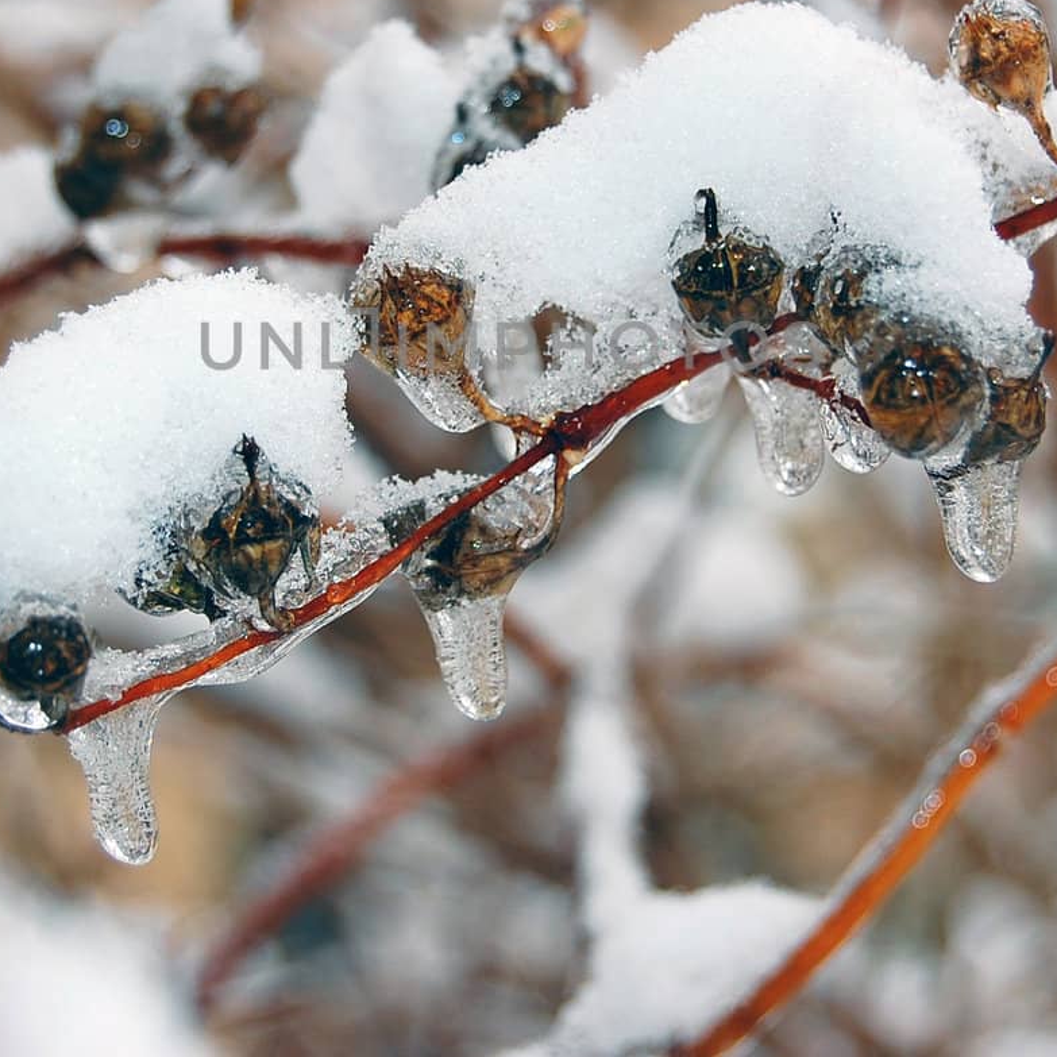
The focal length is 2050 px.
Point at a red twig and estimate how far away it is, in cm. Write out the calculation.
Position in the image: (401, 552)
Opposite edges: (64, 728), (718, 351)
Size in the image = sqrt((718 - 64)^2 + (728 - 351)^2) = 755 px
Physical size ≈ 5.2 cm
Distance from the camera = focal length * physical size / size in the image = 2050 * 5.2 / 755 = 14.1 cm
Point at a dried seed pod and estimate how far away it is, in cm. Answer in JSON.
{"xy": [254, 535], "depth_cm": 13.6}
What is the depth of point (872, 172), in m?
0.14
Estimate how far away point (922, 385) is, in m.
0.13
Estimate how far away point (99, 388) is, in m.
0.14
